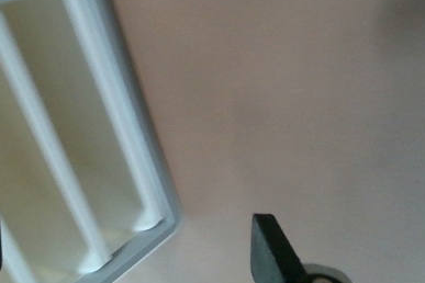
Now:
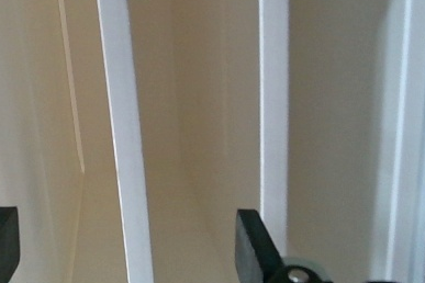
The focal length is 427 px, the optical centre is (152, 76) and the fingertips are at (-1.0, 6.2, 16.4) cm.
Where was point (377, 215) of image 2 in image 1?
[124, 151]
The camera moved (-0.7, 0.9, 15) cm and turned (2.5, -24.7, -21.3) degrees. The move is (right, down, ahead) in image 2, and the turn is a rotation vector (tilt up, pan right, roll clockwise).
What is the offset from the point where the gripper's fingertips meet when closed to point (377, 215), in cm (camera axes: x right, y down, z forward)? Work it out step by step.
Match in image 1: (124, 151)
Lens distortion: small
Corrected for the turn = (124, 151) rotated by (-2.5, 24.7, 21.3) degrees = (280, 194)
Disparity in x = 280 - 377 = -97 px
Pixels from centre = 280 - 152 = 128 px
Depth = (focal length × move right - pixels from centre × move ahead) / disparity = (427 × (-0.7) - 128 × 15) / (-97) = (-298.9 - 1920) / (-97) = -2218.9 / (-97) = 22.9 cm
Right of the camera ≈ 12.2 cm
Down from the camera ≈ 7.6 cm
Offset = (right, down, depth) - fingertips = (12.2, 7.6, 22.9) - (-1.0, 6.2, 16.4) = (13.2, 1.4, 6.5) cm
If I closed now, would that point be between the fingertips? no
